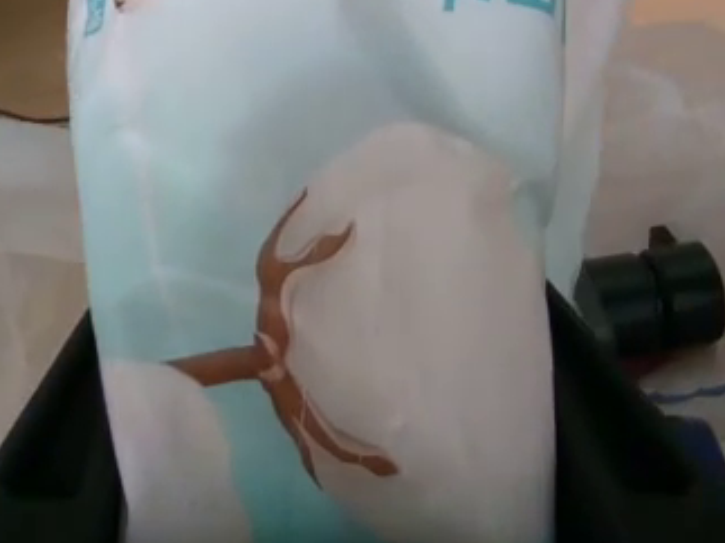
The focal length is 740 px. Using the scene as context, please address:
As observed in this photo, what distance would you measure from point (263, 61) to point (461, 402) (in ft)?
0.142

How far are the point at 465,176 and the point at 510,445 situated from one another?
0.030 metres

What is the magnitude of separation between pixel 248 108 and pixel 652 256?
0.193 metres

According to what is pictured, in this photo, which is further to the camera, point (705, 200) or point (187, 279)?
point (705, 200)

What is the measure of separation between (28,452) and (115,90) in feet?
0.143

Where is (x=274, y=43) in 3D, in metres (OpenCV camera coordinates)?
(-0.010, -0.025, 0.083)

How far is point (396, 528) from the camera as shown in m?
0.077

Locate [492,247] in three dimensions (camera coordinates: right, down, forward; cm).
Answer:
(1.4, -0.2, 8.3)

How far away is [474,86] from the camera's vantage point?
8.8cm

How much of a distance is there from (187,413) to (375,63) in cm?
4.5

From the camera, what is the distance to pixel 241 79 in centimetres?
8.2

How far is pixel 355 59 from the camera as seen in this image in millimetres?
84

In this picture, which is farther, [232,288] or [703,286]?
[703,286]

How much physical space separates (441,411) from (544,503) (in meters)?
0.016

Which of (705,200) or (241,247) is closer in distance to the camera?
(241,247)

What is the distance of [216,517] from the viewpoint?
76mm

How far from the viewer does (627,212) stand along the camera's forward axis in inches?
10.26

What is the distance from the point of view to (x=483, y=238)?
0.083m

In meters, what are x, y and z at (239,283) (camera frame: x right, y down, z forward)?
(-0.013, 0.001, 0.079)

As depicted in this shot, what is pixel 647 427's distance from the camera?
8.9 cm

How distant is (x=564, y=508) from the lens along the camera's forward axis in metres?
0.084
